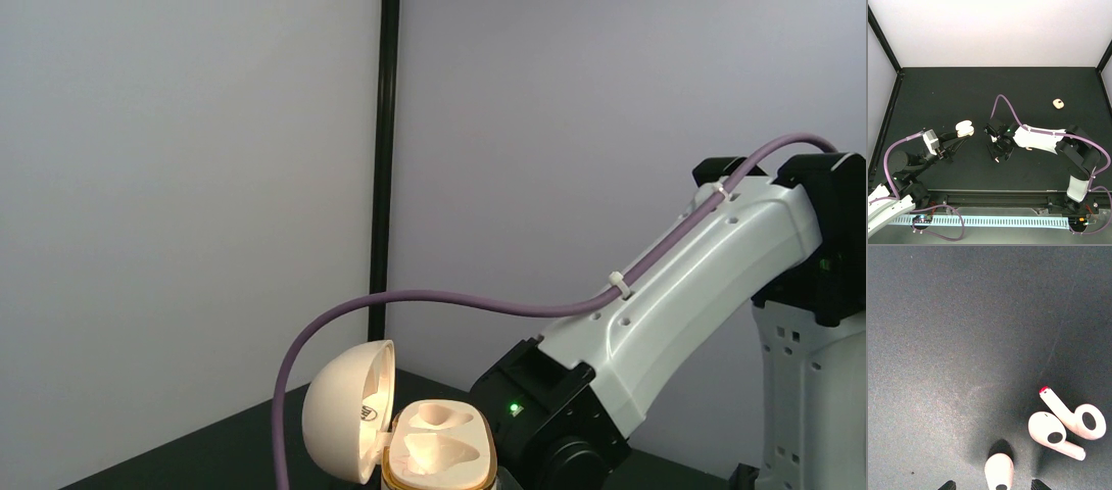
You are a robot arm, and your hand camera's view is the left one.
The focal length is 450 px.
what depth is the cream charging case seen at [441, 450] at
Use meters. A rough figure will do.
Approx. 0.09m
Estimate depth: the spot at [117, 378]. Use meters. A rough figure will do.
Approx. 0.61m
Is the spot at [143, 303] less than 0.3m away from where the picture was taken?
No
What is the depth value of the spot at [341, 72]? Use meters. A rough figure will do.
Approx. 0.88m
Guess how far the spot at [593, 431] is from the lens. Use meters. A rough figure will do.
Approx. 0.23m
